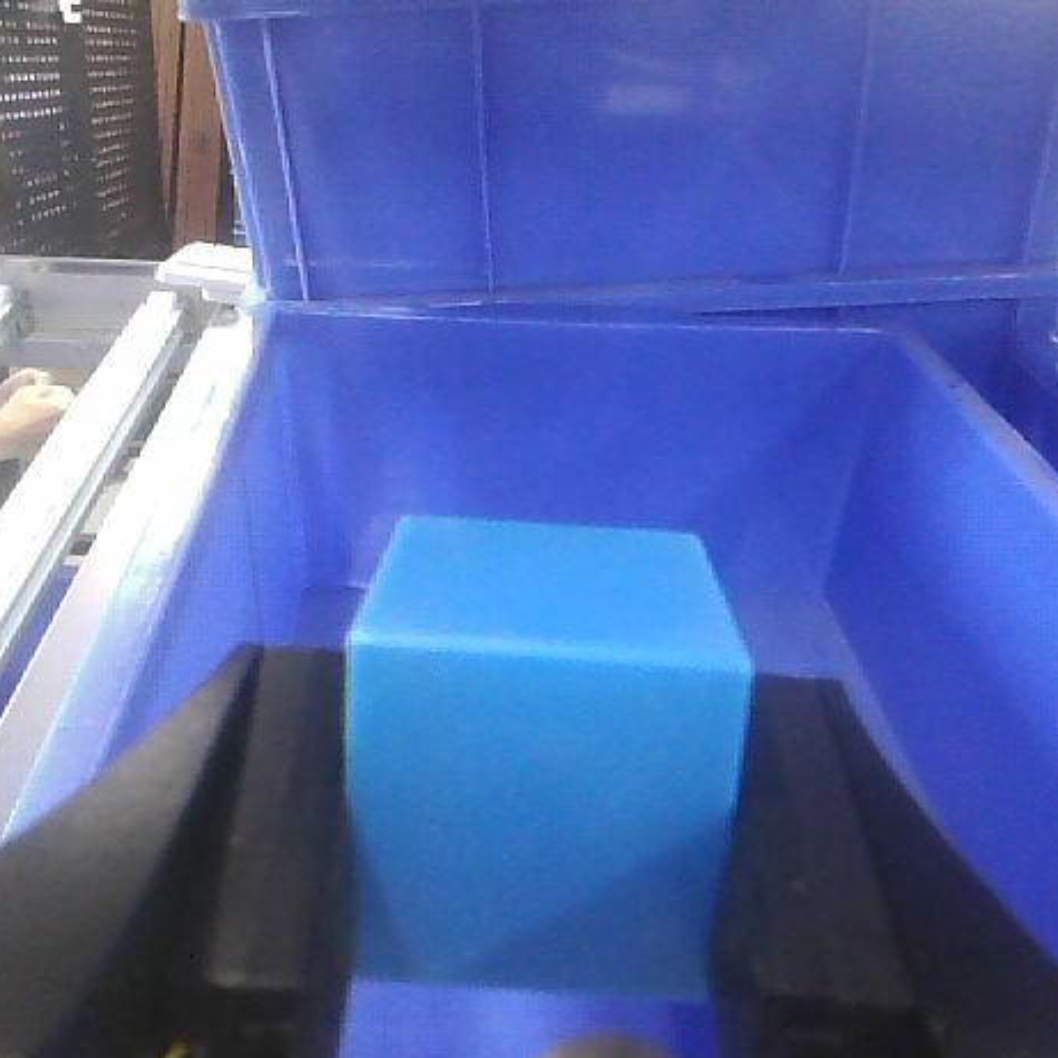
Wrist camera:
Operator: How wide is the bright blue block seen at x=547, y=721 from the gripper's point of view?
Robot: I'd say 34 millimetres.
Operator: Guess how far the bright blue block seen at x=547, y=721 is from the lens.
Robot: Roughly 98 millimetres from the viewpoint.
